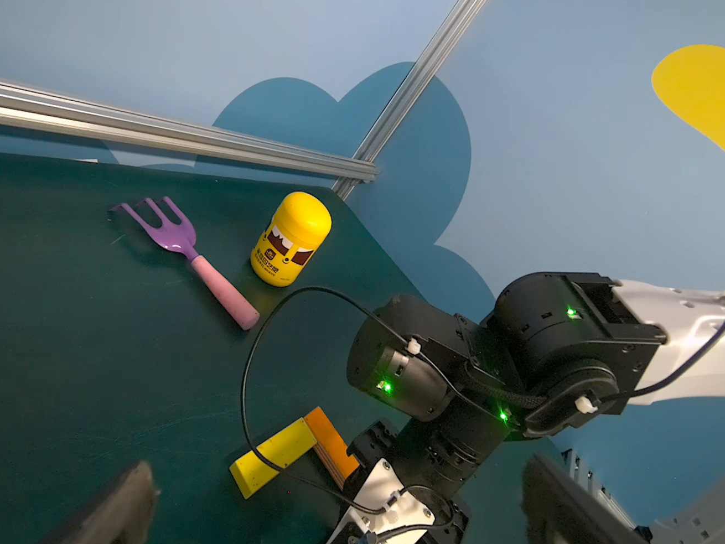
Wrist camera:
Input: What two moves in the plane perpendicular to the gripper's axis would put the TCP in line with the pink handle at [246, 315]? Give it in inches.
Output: left by 4.0 in / down by 6.4 in
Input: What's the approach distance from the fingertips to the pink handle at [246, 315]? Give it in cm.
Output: about 27.3 cm
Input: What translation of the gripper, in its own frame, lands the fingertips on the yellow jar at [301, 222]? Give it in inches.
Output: left by 1.7 in / down by 3.6 in / forward by 13.7 in
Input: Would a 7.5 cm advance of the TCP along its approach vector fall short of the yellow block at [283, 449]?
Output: yes
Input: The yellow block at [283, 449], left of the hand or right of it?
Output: left
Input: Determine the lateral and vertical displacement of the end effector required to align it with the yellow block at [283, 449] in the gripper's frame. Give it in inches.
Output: left by 2.0 in / down by 8.7 in
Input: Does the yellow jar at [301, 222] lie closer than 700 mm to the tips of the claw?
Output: yes
